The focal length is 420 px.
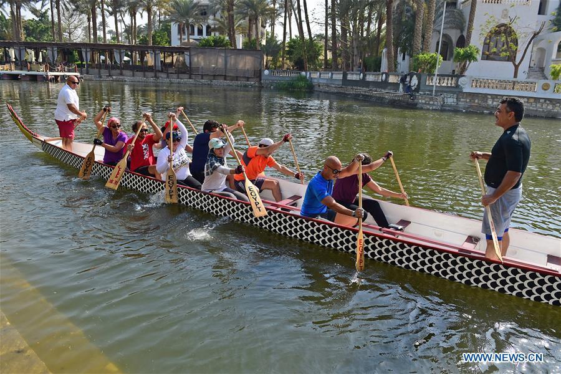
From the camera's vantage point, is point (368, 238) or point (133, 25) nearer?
point (368, 238)

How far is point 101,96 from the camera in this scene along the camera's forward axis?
33719 millimetres

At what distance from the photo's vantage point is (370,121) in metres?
24.1

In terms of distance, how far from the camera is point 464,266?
20.5 ft

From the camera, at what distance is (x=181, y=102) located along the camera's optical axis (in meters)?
31.5

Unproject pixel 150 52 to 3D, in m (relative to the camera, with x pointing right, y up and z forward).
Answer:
(-17.99, 18.68, 58.31)

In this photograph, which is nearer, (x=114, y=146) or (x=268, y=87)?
(x=114, y=146)

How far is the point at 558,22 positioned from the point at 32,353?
158ft

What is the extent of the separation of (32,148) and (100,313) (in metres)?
11.1

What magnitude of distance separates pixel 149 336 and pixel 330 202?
3447mm

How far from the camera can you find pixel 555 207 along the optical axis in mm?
10367

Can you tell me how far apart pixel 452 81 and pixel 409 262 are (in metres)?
28.4

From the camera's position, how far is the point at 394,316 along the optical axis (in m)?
5.82

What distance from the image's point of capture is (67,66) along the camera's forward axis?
58000 mm

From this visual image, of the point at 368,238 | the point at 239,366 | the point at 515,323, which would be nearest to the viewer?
the point at 239,366

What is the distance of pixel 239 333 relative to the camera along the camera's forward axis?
5301 millimetres

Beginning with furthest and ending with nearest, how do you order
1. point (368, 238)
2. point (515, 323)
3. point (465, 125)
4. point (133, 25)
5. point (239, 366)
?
1. point (133, 25)
2. point (465, 125)
3. point (368, 238)
4. point (515, 323)
5. point (239, 366)

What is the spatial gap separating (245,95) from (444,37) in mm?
21504

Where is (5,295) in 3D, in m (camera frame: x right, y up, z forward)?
(-3.78, -1.48, 5.78)

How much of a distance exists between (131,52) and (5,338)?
5965 centimetres

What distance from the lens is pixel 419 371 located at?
479 centimetres

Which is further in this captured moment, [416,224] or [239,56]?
[239,56]

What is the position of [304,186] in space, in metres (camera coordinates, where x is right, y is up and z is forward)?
(0.53, 0.02, 9.30)
